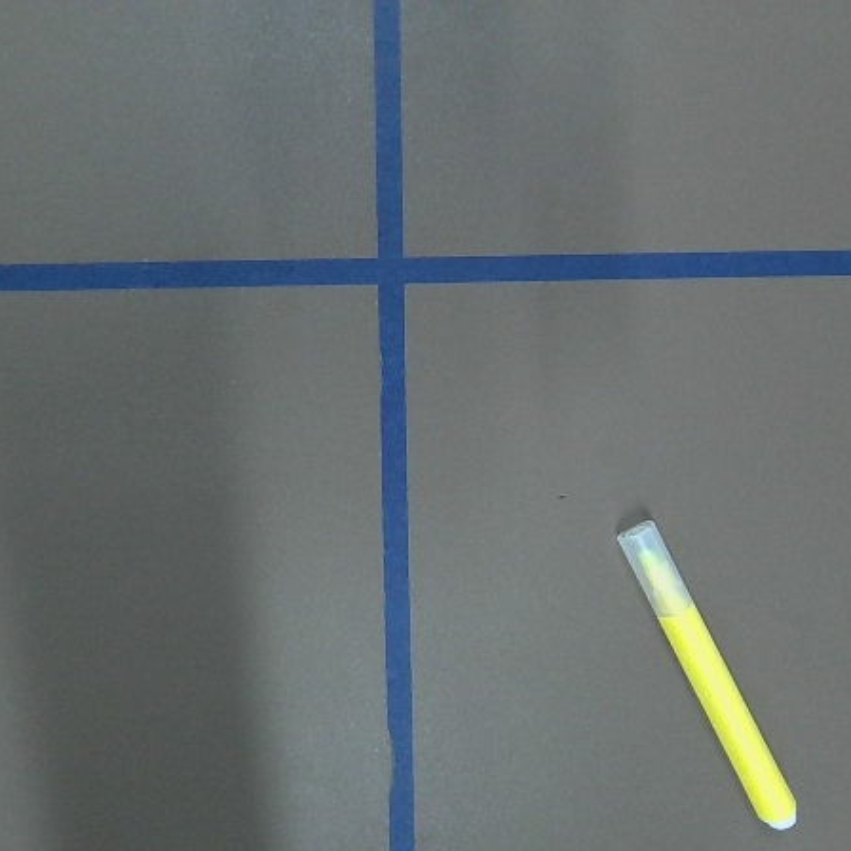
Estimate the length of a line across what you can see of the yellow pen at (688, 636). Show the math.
Real size: about 13.7 cm
Edges: (633, 527), (786, 828)
Apparent size = sqrt((786 - 633)^2 + (828 - 527)^2) = 338 px
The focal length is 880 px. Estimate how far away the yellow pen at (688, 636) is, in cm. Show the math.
Distance = focal length * real size / apparent size = 880 * 13.7 / 338 = 35.7 cm
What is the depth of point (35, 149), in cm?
32.9
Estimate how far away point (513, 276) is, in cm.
33.9
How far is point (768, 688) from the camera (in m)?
0.35
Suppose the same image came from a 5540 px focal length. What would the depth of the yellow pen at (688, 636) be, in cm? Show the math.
Distance = focal length * real size / apparent size = 5540 * 13.7 / 338 = 224.6 cm
